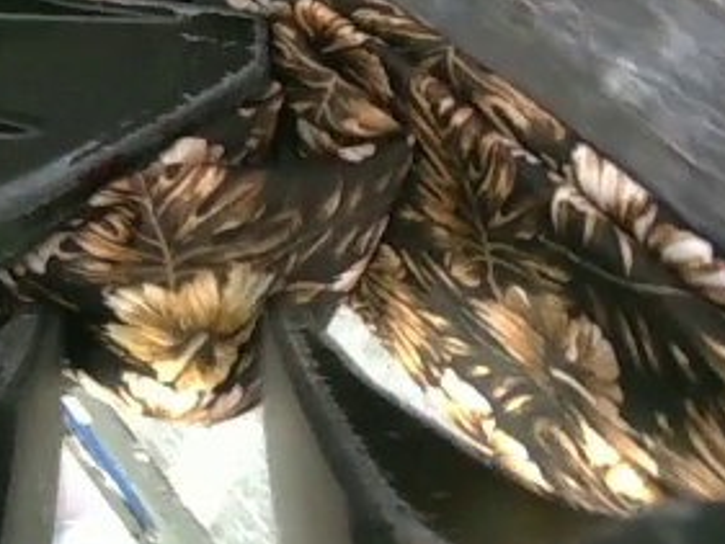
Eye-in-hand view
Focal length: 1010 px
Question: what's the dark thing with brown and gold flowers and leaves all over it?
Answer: a piece of patterned fabric

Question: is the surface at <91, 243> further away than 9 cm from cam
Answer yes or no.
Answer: yes

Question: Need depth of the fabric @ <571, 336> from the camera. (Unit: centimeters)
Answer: 13.2 cm

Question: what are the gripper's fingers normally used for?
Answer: grabbing and holding things

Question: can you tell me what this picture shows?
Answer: a close-up from a gripper's camera of dark fabric with a brown and gold floral print, bunched up by the gripper's dark fingers.

